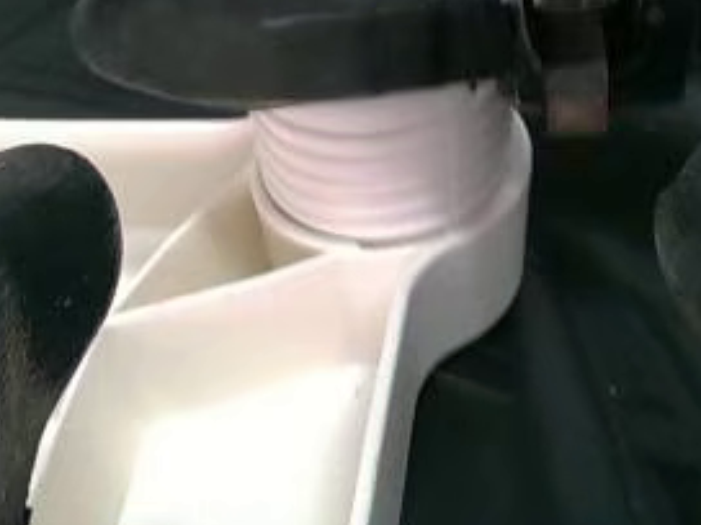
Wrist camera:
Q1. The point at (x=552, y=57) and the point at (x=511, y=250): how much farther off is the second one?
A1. Approximately 4.2 cm.

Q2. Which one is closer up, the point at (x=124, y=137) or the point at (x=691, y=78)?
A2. The point at (x=691, y=78).

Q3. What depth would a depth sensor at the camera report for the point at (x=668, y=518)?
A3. Approximately 17.8 cm.

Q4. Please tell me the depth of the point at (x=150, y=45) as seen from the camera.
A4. Approximately 15.9 cm.

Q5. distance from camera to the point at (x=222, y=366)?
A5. Approximately 18.1 cm.

